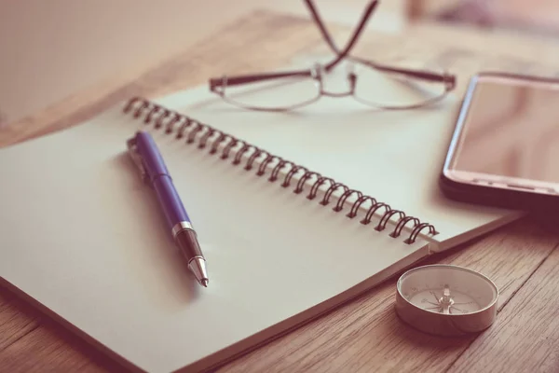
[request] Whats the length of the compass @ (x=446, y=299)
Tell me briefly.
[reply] Around 4.1 cm, longest side.
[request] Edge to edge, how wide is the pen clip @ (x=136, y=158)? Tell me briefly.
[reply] Something like 0.5 cm.
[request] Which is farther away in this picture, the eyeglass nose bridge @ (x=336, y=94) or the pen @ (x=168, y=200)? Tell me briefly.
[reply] The farther one is the eyeglass nose bridge.
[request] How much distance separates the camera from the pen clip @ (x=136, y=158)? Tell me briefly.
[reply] About 56.5 cm.
